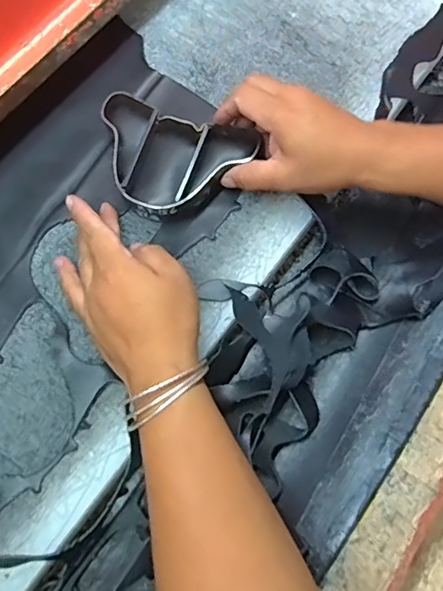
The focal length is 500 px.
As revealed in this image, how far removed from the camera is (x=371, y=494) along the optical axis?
38.4 centimetres

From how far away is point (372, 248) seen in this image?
1.496ft

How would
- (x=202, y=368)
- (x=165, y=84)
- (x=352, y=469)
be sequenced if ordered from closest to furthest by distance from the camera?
(x=202, y=368), (x=352, y=469), (x=165, y=84)

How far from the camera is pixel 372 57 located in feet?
1.515

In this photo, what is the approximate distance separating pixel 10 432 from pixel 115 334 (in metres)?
0.114

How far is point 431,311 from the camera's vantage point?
16.57 inches

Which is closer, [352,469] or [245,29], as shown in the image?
[352,469]

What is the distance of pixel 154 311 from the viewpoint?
1.127 feet

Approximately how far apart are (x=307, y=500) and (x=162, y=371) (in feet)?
0.474

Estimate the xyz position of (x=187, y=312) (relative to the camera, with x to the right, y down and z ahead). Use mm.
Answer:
(-24, 9, 354)

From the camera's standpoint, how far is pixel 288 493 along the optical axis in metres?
0.400

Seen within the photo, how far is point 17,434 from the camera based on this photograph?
1.272ft

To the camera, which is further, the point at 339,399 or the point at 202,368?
the point at 339,399

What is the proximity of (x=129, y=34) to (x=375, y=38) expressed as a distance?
0.815 ft

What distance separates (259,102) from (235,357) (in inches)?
7.95

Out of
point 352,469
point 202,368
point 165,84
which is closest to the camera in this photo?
point 202,368

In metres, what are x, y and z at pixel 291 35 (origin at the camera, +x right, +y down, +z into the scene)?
(0.071, -0.261, 0.470)

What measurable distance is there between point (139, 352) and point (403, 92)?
332 mm

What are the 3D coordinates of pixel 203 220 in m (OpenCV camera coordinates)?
(-0.015, -0.065, 0.424)

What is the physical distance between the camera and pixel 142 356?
0.344 m

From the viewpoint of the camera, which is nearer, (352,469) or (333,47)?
(352,469)

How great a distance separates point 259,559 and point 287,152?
0.833 feet

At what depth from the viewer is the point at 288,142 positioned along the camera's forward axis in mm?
364
